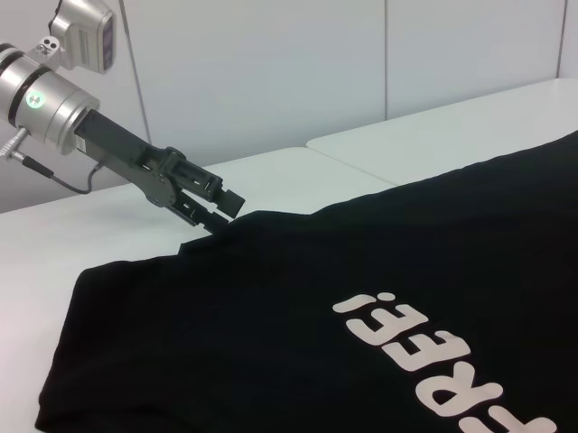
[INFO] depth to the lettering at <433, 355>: 35.5 cm
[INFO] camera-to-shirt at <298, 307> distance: 42.2 cm
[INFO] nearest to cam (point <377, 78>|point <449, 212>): point <449, 212>
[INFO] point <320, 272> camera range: 46.7 cm
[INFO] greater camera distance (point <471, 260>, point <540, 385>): point <471, 260>
